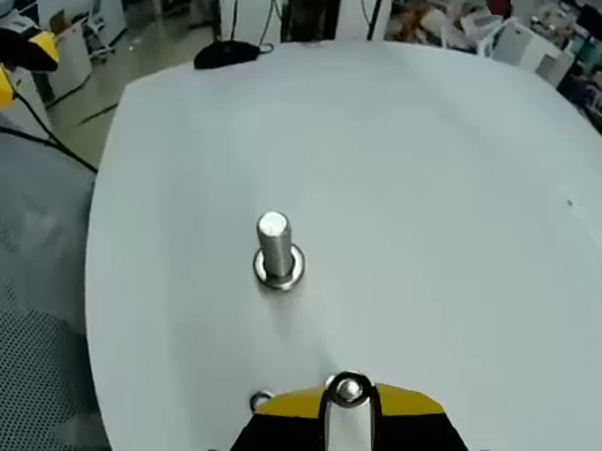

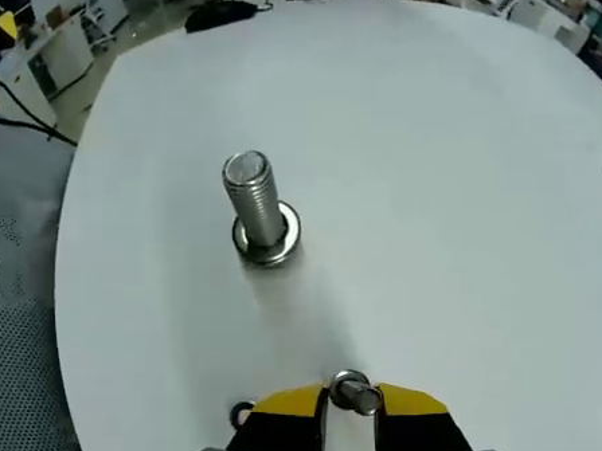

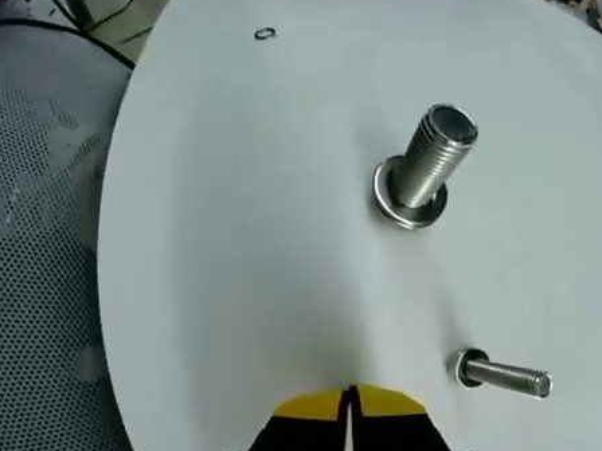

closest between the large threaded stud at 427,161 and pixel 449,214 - The large threaded stud at 427,161.
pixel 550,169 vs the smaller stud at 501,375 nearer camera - The smaller stud at 501,375.
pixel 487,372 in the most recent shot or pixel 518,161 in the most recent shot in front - Pixel 487,372 in the most recent shot.
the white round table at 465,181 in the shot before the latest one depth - 7.1 in.
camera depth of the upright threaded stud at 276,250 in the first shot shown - 6.4 in.
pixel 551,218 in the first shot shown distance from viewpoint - 10.1 in.
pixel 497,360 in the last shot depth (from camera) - 4.3 in.
